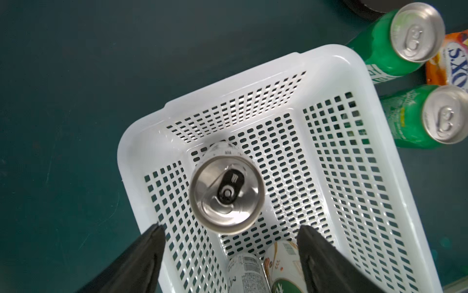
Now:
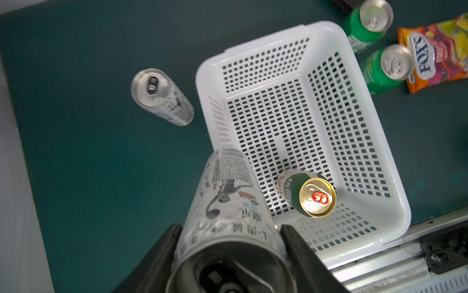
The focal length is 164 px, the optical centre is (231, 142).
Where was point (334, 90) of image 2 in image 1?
[342, 141]
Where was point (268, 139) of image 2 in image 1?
hidden
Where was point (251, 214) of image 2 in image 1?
moved
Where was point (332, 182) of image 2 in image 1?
[336, 247]
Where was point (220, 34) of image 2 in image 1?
[173, 51]
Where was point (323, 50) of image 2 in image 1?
[327, 83]
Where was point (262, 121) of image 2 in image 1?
hidden
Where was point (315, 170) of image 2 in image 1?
hidden
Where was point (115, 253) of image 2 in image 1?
out of view
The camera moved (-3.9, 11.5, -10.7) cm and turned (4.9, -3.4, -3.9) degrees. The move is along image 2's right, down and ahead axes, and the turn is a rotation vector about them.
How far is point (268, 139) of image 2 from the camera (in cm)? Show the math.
Same point in image 1: hidden, so can't triangulate
Estimated depth ≈ 35.4 cm
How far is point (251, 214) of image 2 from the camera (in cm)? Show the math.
Same point in image 1: it moved, so can't triangulate
Estimated depth ≈ 7.4 cm
